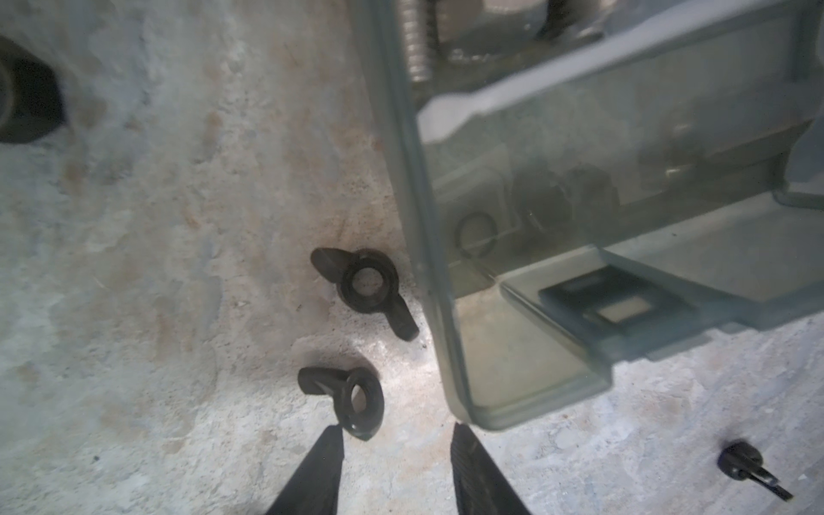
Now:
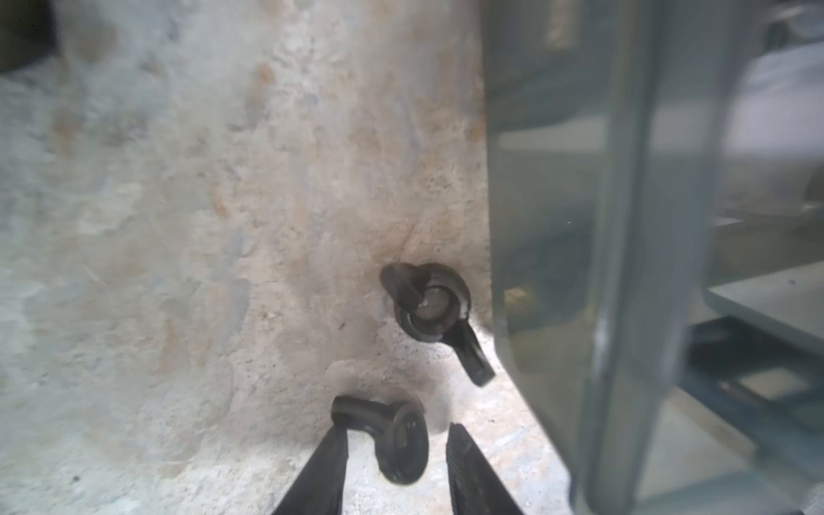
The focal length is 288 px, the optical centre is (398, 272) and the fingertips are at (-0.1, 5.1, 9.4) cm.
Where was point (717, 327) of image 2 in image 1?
[598, 273]
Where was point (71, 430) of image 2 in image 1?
[90, 414]
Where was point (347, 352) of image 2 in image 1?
[307, 330]
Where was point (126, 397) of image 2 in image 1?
[132, 383]
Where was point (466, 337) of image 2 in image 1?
[395, 305]
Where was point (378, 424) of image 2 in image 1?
[335, 386]
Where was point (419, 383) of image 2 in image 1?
[371, 352]
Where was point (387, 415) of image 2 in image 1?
[341, 377]
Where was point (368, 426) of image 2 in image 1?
[329, 389]
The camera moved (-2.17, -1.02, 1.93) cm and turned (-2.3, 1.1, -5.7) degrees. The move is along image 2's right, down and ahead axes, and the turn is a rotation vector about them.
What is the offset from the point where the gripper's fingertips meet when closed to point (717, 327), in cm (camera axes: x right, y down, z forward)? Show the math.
In image 1: (598, 273)
Lens distortion: small
Without the rotation = (598, 273) rotated by (2.3, -1.1, 5.7) degrees = (589, 281)
Disparity in x = 589 - 717 = -128 px
Pixels from centre = 589 - 398 = 191 px
Depth = (focal length × move right - pixels from centre × move ahead) / disparity = (288 × (-2.17) - 191 × 1.93) / (-128) = (-624.96 - 368.63) / (-128) = -993.59 / (-128) = 7.8 cm
Right of the camera = (x - centre x) × depth / focal length = (717 - 398) × 7.8 / 288 = 8.6 cm
Down from the camera = (y - centre y) × depth / focal length = (327 - 272) × 7.8 / 288 = 1.5 cm
From the fingertips = (right, down, depth) - fingertips = (8.6, 1.5, 7.8) - (-0.1, 5.1, 9.4) = (8.7, -3.6, -1.6) cm
Would the fingertips close on that exact spot? no
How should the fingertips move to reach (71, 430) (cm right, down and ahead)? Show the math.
In image 1: (90, 414)
Lens distortion: small
Without the rotation = (90, 414) rotated by (2.3, -1.1, 5.7) degrees = (71, 371)
Disparity in y = 371 - 430 = -59 px
Pixels from centre = 371 - 272 = 99 px
Depth = (focal length × move down - pixels from centre × move ahead) / disparity = (288 × (-1.02) - 99 × 1.93) / (-59) = (-293.76 - 191.07) / (-59) = -484.83 / (-59) = 8.2 cm
Right of the camera ≈ -9.4 cm
Down from the camera ≈ 4.2 cm
From the fingertips = (right, down, depth) - fingertips = (-9.4, 4.2, 8.2) - (-0.1, 5.1, 9.4) = (-9.3, -0.9, -1.2) cm
Would the fingertips close on that exact spot? no
